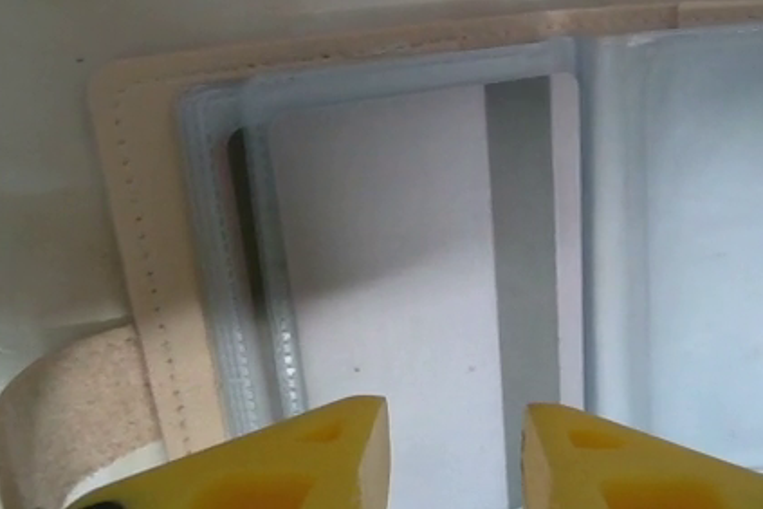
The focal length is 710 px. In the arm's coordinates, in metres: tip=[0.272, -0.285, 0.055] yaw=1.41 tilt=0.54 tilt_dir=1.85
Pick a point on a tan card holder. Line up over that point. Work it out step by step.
Tan card holder: at (706, 224)
Going straight down, the gripper lands at: (361, 330)
Gap right in the picture ≈ 0.061 m
Gap up in the picture ≈ 0.016 m
Picture right, in the arm's axes = (cos(yaw), sin(yaw)) = (cos(1.41), sin(1.41)) = (0.160, 0.987)
Picture up, in the arm's axes = (-sin(yaw), cos(yaw)) = (-0.987, 0.160)
Move = gap right · picture right + gap up · picture up = 0.061 · (0.160, 0.987) + 0.016 · (-0.987, 0.160) = (-0.006, 0.063) m
Goal = tip + move = (0.272, -0.285) + (-0.006, 0.063) = (0.266, -0.222) m
Length of the move = √((-0.006)² + 0.063²) = 0.063 m
Lined up already (within 0.02 m)? 0.063 ≥ 0.02, so no
